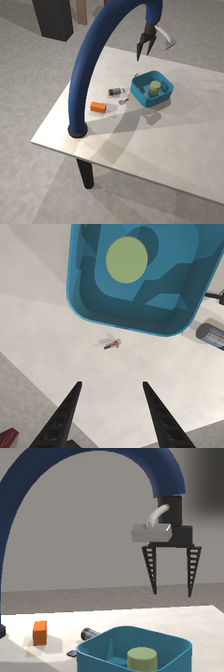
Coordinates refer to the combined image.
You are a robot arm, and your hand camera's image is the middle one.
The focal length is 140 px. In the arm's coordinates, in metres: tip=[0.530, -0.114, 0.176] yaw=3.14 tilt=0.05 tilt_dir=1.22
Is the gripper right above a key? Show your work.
Key: at (216, 297)
Where the gripper would land: (113, 336)
Gap right in the picture: about 0.188 m
Gap up in the picture: about 0.079 m
Picture right, in the arm's axes = (cos(yaw), sin(yaw)) = (cos(3.14), sin(3.14)) = (-1.000, 0.002)
Picture up, in the arm's axes = (-sin(yaw), cos(yaw)) = (-0.002, -1.000)
Move = gap right * picture right + gap up * picture up = 0.188 * (-1.000, 0.002) + 0.079 * (-0.002, -1.000) = (-0.188, -0.079) m
Goal = tip + move = (0.530, -0.114) + (-0.188, -0.079) = (0.342, -0.193) m
Distance to move = sqrt((-0.188)^2 + (-0.079)^2) = 0.204 m
Lined up (within 0.02 m)? 0.204 >= 0.02, so no
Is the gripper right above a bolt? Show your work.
Bolt: at (112, 345)
Where the gripper would land: (113, 336)
Gap right in the picture: about -0.001 m
Gap up in the picture: about -0.017 m
Picture right, in the arm's axes = (cos(yaw), sin(yaw)) = (cos(3.14), sin(3.14)) = (-1.000, 0.002)
Picture up, in the arm's axes = (-sin(yaw), cos(yaw)) = (-0.002, -1.000)
Move = gap right * picture right + gap up * picture up = -0.001 * (-1.000, 0.002) + (-0.017) * (-0.002, -1.000) = (0.001, 0.017) m
Goal = tip + move = (0.530, -0.114) + (0.001, 0.017) = (0.531, -0.097) m
Distance to move = sqrt(0.001^2 + 0.017^2) = 0.017 m
Lined up (within 0.02 m)? 0.017 < 0.02, so yes
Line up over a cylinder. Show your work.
Cylinder: at (126, 259)
Where the gripper would land: (113, 336)
Gap right in the picture: about 0.018 m
Gap up in the picture: about 0.136 m
Picture right, in the arm's axes = (cos(yaw), sin(yaw)) = (cos(3.14), sin(3.14)) = (-1.000, 0.002)
Picture up, in the arm's axes = (-sin(yaw), cos(yaw)) = (-0.002, -1.000)
Move = gap right * picture right + gap up * picture up = 0.018 * (-1.000, 0.002) + 0.136 * (-0.002, -1.000) = (-0.018, -0.136) m
Goal = tip + move = (0.530, -0.114) + (-0.018, -0.136) = (0.512, -0.250) m
Distance to move = sqrt((-0.018)^2 + (-0.136)^2) = 0.137 m
Lined up before moving (within 0.02 m)? 0.137 >= 0.02, so no
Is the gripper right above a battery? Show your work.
Battery: at (211, 335)
Where the gripper would land: (113, 336)
Gap right in the picture: about 0.177 m
Gap up in the picture: about 0.016 m
Picture right, in the arm's axes = (cos(yaw), sin(yaw)) = (cos(3.14), sin(3.14)) = (-1.000, 0.002)
Picture up, in the arm's axes = (-sin(yaw), cos(yaw)) = (-0.002, -1.000)
Move = gap right * picture right + gap up * picture up = 0.177 * (-1.000, 0.002) + 0.016 * (-0.002, -1.000) = (-0.177, -0.016) m
Goal = tip + move = (0.530, -0.114) + (-0.177, -0.016) = (0.353, -0.130) m
Distance to move = sqrt((-0.177)^2 + (-0.016)^2) = 0.178 m
Lined up (within 0.02 m)? 0.178 >= 0.02, so no
